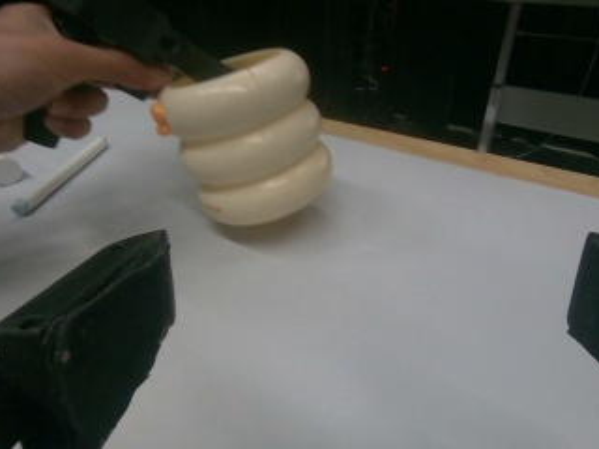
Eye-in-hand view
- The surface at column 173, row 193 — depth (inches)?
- 14.7 in
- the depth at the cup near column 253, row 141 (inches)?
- 10.1 in
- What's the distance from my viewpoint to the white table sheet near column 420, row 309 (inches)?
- 9.7 in
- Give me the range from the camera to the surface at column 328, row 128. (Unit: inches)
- 22.0 in
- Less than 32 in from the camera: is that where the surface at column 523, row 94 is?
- nope
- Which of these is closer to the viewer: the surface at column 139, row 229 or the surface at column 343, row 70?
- the surface at column 139, row 229
